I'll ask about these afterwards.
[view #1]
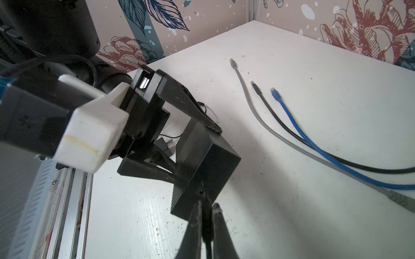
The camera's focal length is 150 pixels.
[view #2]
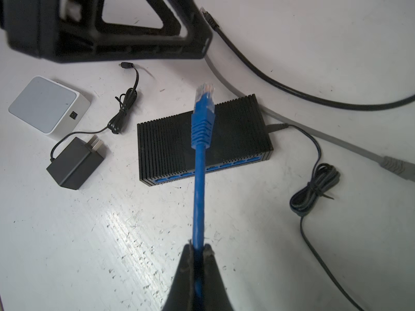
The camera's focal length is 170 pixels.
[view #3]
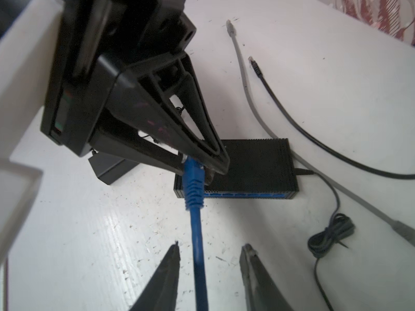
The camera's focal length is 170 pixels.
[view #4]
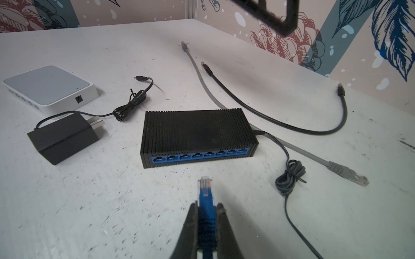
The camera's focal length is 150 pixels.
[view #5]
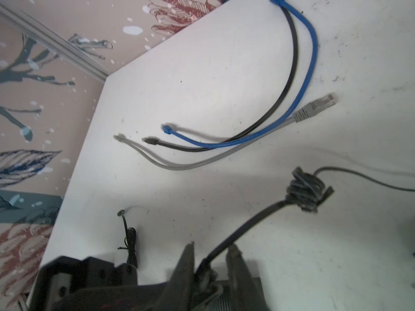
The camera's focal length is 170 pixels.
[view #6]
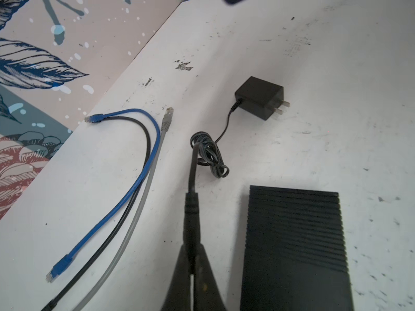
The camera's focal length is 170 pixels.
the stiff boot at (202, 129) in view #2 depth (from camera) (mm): 107
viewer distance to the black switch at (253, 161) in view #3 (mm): 209
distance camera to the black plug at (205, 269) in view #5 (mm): 96
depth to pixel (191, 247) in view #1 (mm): 61
